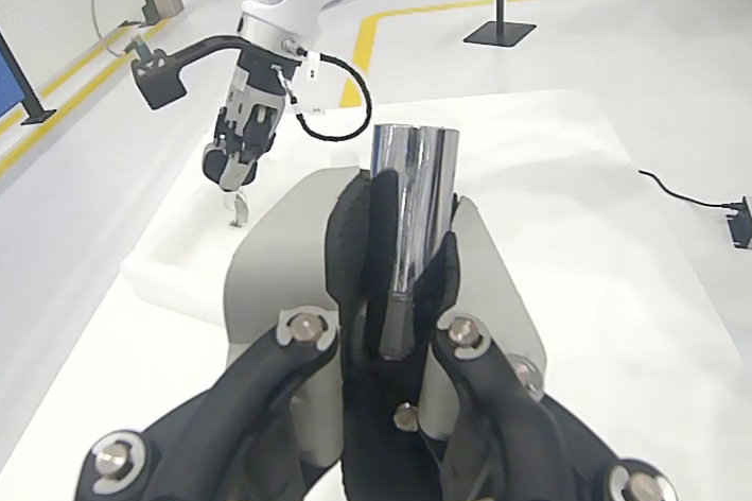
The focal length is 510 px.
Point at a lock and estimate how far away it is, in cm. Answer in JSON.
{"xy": [414, 173], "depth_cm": 11.5}
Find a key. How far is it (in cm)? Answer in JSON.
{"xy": [239, 210], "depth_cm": 58.3}
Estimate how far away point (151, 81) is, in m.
0.43
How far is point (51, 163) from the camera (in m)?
2.24
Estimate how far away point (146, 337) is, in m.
0.49
